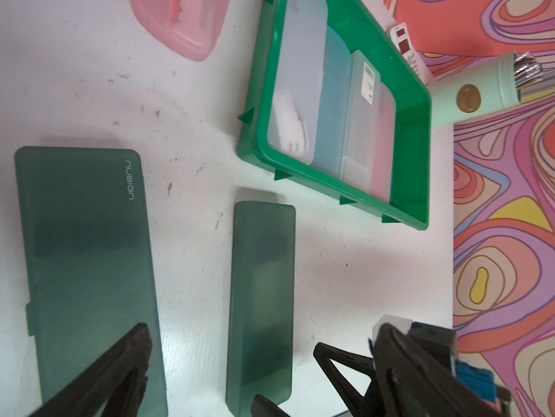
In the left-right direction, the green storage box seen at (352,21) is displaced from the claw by 125 millimeters to the right.
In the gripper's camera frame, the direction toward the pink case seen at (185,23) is up.
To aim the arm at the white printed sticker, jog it 170 millimeters to the right and 94 millimeters up.
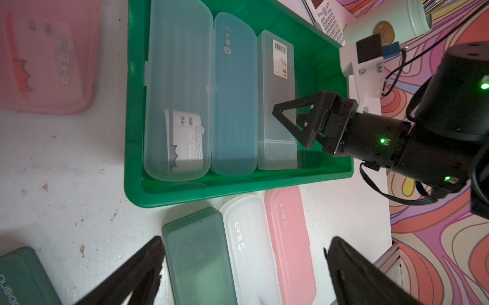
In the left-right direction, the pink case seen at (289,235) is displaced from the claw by 75 millimeters to the right.
